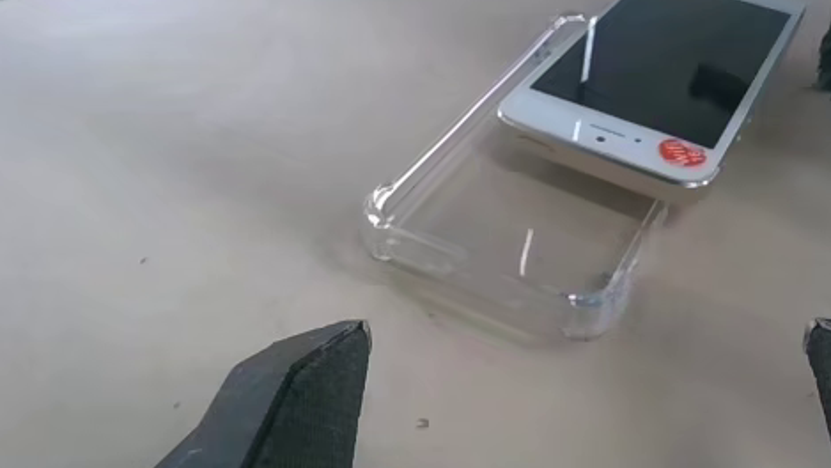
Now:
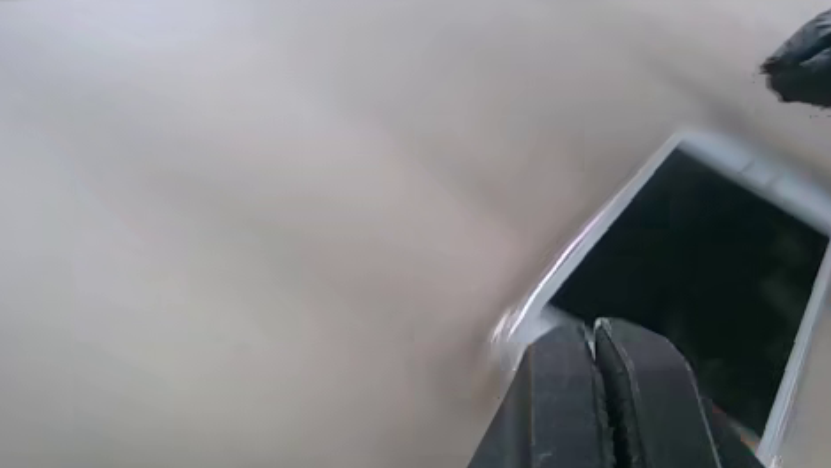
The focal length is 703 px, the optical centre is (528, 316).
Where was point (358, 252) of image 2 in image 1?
[252, 147]
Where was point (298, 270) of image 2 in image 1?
[197, 169]
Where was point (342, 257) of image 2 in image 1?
[237, 153]
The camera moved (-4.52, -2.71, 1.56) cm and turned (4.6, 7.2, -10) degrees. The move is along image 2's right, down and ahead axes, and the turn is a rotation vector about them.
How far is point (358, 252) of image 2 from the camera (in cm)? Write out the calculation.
Match in image 1: (252, 147)
Lens distortion: small
Without the rotation = (252, 147) rotated by (-4.6, -7.2, 10) degrees = (182, 143)
Parallax in x = 182 - 358 = -176 px
Pixels from centre = 182 - 528 = -346 px
Depth = (focal length * move right - pixels from centre * move ahead) / parallax = (703 * (-4.52) - (-346) * 1.56) / (-176) = (-3177.56 - (-539.76)) / (-176) = -2637.8 / (-176) = 15.0 cm
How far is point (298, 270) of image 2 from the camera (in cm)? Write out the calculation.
Match in image 1: (197, 169)
Lens distortion: small
Without the rotation = (197, 169) rotated by (-4.6, -7.2, 10) degrees = (117, 153)
Parallax in x = 117 - 298 = -181 px
Pixels from centre = 117 - 528 = -411 px
Depth = (focal length * move right - pixels from centre * move ahead) / parallax = (703 * (-4.52) - (-411) * 1.56) / (-181) = (-3177.56 - (-641.16)) / (-181) = -2536.4 / (-181) = 14.0 cm
